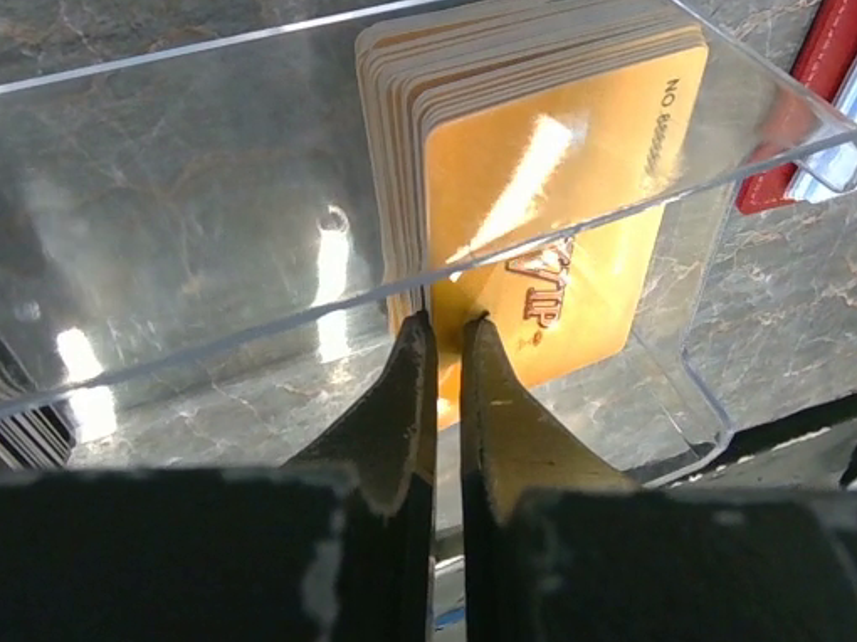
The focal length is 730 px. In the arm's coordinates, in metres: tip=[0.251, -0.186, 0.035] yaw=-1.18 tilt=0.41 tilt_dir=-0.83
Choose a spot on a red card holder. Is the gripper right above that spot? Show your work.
Red card holder: pixel (819, 57)
Spot straight below the gripper: (404, 244)
Gap right in the picture: about 0.107 m
Gap up in the picture: about 0.028 m
Picture right, in the arm's axes = (cos(yaw), sin(yaw)) = (cos(-1.18), sin(-1.18)) = (0.381, -0.925)
Picture up, in the arm's axes = (-sin(yaw), cos(yaw)) = (0.925, 0.381)
Move = gap right * picture right + gap up * picture up = 0.107 * (0.381, -0.925) + 0.028 * (0.925, 0.381) = (0.067, -0.088) m
New position = tip + move = (0.251, -0.186) + (0.067, -0.088) = (0.318, -0.274) m
Length of the move = sqrt(0.067^2 + (-0.088)^2) = 0.111 m
Lined up (within 0.02 m)? 0.111 >= 0.02, so no
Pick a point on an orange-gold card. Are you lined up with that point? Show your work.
Orange-gold card: pixel (541, 160)
Spot straight below the gripper: (404, 244)
Gap right in the picture: about 0.012 m
Gap up in the picture: about 0.047 m
Picture right, in the arm's axes = (cos(yaw), sin(yaw)) = (cos(-1.18), sin(-1.18)) = (0.381, -0.925)
Picture up, in the arm's axes = (-sin(yaw), cos(yaw)) = (0.925, 0.381)
Move = gap right * picture right + gap up * picture up = 0.012 * (0.381, -0.925) + 0.047 * (0.925, 0.381) = (0.048, 0.007) m
New position = tip + move = (0.251, -0.186) + (0.048, 0.007) = (0.299, -0.179) m
Length of the move = sqrt(0.048^2 + 0.007^2) = 0.049 m
Lined up (within 0.02 m)? 0.049 >= 0.02, so no
